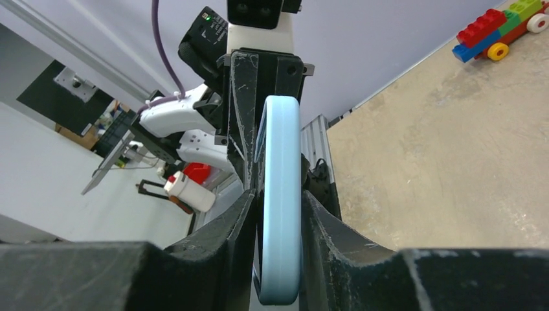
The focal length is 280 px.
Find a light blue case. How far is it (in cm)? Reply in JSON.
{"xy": [279, 134], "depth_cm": 9.4}
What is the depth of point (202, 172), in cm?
132.9
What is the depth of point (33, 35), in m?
0.786
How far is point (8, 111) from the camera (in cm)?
241.2
